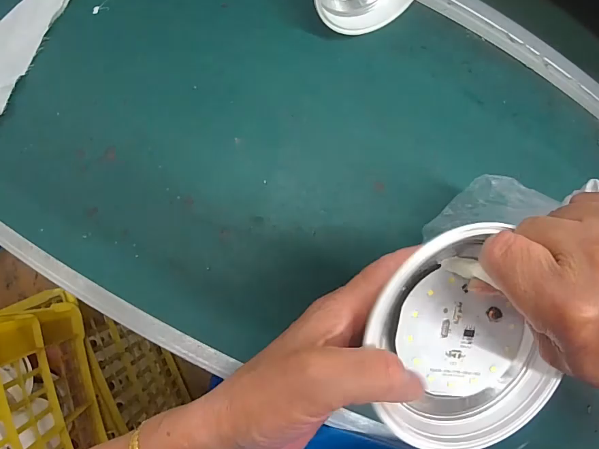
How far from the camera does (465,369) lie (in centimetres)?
21.0

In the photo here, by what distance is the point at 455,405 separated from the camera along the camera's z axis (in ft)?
0.671

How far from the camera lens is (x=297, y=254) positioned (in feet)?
1.075

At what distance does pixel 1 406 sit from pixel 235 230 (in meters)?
0.370

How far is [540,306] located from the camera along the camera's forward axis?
0.133 m

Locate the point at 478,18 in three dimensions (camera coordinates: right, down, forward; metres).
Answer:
(0.173, -0.209, 0.353)

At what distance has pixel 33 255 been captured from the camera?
0.317 metres

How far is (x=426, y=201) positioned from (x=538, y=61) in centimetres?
20.1

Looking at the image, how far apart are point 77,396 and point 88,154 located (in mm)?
473

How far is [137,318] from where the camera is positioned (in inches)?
12.33

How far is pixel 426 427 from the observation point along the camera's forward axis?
0.190 meters

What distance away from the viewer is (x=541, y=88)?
0.352 m

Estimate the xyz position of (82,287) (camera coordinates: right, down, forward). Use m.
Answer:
(-0.183, 0.050, 0.314)

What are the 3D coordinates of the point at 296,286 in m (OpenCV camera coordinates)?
(-0.002, 0.048, 0.326)

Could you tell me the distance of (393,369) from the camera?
156 mm

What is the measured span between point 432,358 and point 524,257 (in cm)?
9.0
